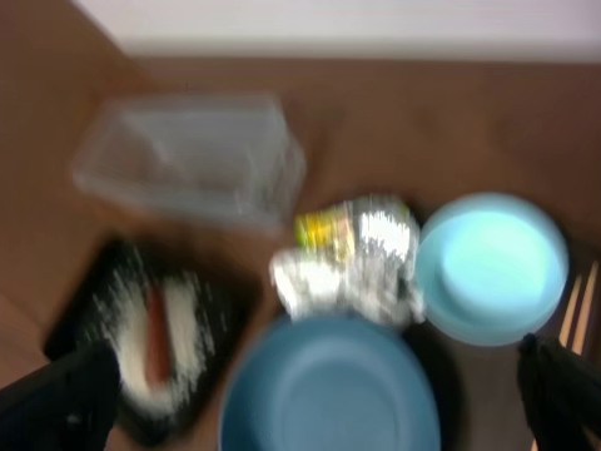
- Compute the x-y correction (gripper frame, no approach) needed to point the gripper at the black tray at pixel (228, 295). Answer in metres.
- 0.099 metres left and 0.208 metres down.
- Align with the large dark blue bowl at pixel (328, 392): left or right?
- Right.
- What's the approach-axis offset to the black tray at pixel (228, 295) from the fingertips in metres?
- 0.335 metres.
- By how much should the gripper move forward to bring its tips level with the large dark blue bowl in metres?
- 0.219 metres.
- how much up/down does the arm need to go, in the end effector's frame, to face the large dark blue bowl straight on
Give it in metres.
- 0.242 metres down.
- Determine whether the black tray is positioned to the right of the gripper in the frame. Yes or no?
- No.
